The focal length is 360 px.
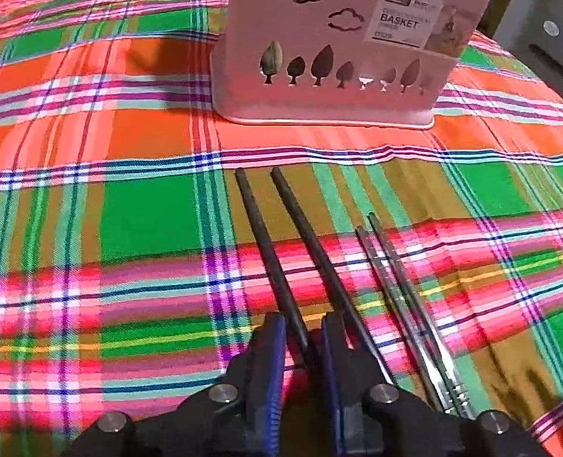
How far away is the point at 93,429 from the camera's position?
64mm

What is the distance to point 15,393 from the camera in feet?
0.305

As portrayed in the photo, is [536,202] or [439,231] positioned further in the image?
[536,202]

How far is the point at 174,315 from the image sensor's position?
0.413ft

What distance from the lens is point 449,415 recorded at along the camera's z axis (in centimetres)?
7.0

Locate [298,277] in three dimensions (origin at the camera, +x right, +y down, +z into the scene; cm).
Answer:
(0.7, 1.9, 14.2)

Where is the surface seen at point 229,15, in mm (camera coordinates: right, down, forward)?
(-27, -104, 153)

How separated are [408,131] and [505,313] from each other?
127 millimetres

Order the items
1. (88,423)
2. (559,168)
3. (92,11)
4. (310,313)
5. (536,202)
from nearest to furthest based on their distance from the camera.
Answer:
(88,423)
(310,313)
(536,202)
(559,168)
(92,11)

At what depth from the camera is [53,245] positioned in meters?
0.130

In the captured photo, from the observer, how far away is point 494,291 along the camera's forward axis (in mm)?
151

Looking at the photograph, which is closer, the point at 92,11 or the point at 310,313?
the point at 310,313

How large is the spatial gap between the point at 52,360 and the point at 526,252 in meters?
0.231

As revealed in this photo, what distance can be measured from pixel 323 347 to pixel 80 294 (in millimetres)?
92

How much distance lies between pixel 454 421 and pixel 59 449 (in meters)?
0.119

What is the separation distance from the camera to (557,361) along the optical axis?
0.130 meters

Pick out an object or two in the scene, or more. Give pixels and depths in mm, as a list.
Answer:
- pink basket [344,53]: 175 mm
- big worktop [15,230]: 130 mm

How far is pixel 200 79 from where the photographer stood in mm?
213
